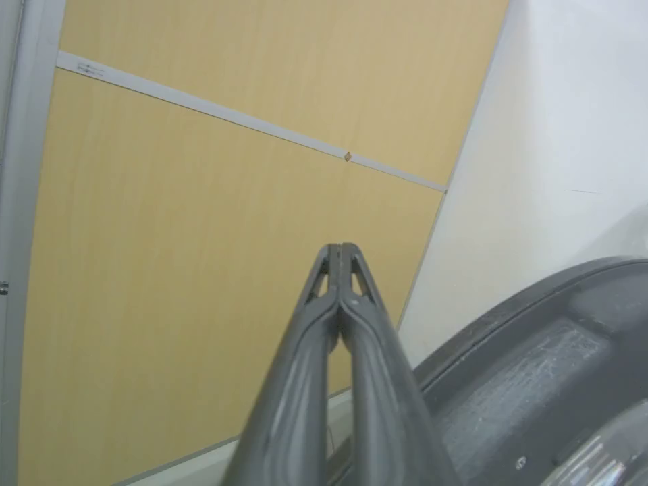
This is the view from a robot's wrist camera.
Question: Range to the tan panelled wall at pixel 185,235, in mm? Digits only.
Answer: 542

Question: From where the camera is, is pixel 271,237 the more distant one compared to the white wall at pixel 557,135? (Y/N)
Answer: N.

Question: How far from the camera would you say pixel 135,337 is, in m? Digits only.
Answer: 0.550

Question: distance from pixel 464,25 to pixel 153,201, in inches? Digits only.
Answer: 33.8

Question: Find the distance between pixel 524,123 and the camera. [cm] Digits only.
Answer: 87.6

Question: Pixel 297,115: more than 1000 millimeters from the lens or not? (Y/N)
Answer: N.

